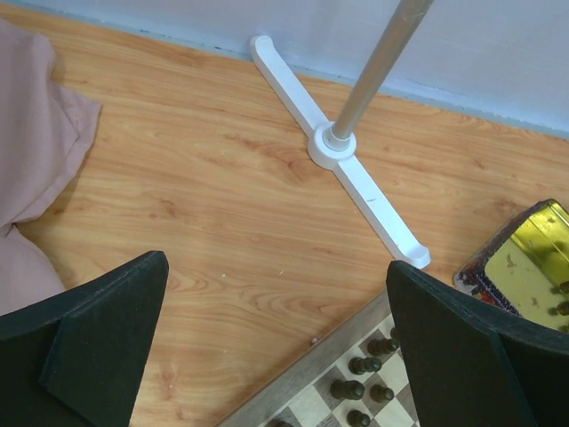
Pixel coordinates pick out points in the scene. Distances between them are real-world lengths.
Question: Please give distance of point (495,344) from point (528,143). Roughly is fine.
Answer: Just about 25 inches.

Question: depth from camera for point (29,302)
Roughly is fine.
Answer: About 13 inches.

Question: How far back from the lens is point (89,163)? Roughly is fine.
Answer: I'd estimate 17 inches.

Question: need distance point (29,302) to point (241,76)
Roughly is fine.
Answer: 15 inches

